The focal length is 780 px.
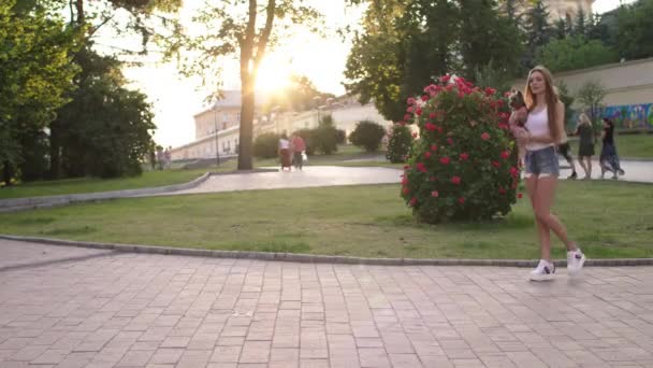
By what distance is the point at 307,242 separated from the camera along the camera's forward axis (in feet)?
34.3

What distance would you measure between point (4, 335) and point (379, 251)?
483 cm

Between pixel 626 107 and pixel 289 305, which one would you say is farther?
pixel 626 107

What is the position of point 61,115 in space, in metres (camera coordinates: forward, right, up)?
(34.59, -11.67, 3.01)

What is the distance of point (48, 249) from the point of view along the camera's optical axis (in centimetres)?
1092

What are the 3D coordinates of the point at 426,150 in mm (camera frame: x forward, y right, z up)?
(12391, 1586, 534)

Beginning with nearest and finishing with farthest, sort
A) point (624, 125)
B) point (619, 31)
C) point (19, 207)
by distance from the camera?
1. point (19, 207)
2. point (624, 125)
3. point (619, 31)

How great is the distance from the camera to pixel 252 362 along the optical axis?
5.01m

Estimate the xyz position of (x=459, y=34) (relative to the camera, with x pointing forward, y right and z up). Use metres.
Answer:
(54.22, 9.16, 10.28)

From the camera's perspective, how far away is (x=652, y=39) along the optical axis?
202ft

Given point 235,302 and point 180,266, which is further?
point 180,266

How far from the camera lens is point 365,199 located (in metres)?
17.9

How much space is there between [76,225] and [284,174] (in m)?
19.0

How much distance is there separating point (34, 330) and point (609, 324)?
4.33m

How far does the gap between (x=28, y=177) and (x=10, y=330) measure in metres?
34.7

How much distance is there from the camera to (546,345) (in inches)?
208

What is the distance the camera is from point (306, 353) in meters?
5.19

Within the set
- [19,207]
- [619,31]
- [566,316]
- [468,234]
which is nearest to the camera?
[566,316]

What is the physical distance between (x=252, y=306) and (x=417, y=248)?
356 centimetres

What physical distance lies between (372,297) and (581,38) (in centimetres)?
6747

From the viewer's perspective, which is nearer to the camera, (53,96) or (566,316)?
(566,316)

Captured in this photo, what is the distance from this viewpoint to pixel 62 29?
21812 mm

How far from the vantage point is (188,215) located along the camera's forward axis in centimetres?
1542
